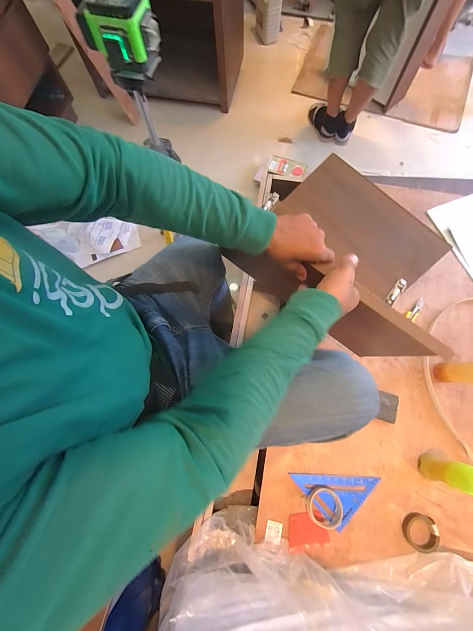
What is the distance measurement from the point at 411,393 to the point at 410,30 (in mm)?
1348

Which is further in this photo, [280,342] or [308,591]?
[308,591]

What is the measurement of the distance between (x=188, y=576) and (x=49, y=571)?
710 millimetres

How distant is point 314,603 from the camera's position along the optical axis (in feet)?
2.004

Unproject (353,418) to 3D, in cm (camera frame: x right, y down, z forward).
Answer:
(16.3, 14.3, 37.0)

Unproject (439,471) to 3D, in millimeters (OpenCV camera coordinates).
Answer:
(500, 385, 656)

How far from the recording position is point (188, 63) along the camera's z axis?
4.831ft

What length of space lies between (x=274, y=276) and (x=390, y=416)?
528mm

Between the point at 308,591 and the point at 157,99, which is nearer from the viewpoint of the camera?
the point at 308,591

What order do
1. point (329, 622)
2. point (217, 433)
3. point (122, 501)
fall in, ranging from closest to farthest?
1. point (122, 501)
2. point (217, 433)
3. point (329, 622)

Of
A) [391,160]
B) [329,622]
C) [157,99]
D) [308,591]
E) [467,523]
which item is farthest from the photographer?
[157,99]

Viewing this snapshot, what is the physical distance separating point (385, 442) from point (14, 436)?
87.3 cm

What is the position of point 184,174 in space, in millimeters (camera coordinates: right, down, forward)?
(-68, -184, 349)

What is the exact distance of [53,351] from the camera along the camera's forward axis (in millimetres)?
266

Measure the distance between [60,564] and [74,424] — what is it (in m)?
0.084

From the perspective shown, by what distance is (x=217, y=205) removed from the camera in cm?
38.1

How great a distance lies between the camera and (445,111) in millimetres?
1423

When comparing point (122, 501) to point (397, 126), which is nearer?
point (122, 501)

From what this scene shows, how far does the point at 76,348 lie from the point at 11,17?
1.582 metres

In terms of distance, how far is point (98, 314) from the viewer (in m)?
0.377

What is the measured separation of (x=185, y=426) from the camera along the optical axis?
27.5 centimetres

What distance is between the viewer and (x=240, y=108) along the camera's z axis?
1.571 metres

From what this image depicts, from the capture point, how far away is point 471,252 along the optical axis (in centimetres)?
91.1
